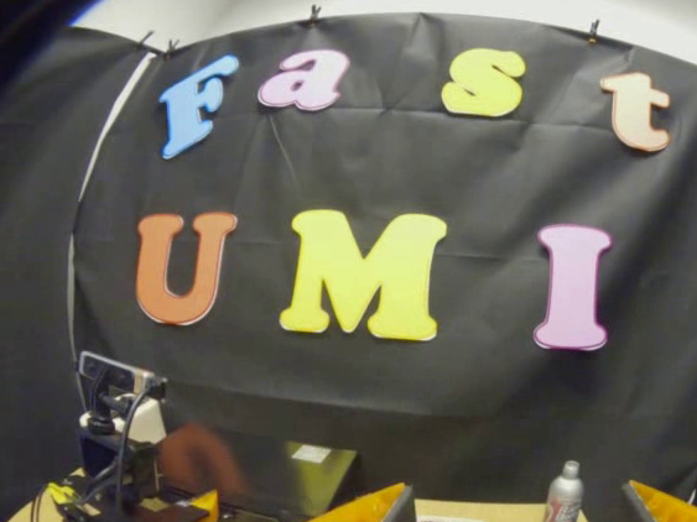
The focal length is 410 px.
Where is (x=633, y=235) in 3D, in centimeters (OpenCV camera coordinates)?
(59.4, -8.9, 70.0)

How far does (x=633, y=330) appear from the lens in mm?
672

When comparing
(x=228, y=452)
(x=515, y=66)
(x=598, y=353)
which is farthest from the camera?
(x=515, y=66)

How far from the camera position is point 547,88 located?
33.88 inches

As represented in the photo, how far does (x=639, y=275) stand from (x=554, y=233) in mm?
223

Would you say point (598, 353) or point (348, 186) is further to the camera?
point (348, 186)

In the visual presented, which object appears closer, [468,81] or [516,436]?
[516,436]

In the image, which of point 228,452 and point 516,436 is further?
point 516,436

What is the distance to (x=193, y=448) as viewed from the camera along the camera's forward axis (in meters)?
0.569

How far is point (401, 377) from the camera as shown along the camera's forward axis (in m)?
0.794

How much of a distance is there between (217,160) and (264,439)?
72.2cm

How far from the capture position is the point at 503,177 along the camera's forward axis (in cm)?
83.2

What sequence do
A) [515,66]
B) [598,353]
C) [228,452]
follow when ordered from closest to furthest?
[228,452]
[598,353]
[515,66]

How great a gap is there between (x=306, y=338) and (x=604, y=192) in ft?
2.501

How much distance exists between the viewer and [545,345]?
716 millimetres

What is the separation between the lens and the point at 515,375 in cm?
72.2

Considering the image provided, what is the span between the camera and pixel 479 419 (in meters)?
0.728

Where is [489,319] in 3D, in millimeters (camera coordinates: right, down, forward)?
(286, 135, 765)

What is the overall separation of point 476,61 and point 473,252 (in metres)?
0.627

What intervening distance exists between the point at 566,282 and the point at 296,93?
34.55 inches

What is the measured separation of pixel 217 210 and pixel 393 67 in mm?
593

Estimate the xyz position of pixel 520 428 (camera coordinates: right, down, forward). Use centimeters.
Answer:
(34.0, 39.5, 70.0)

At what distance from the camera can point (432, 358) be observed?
0.784 m
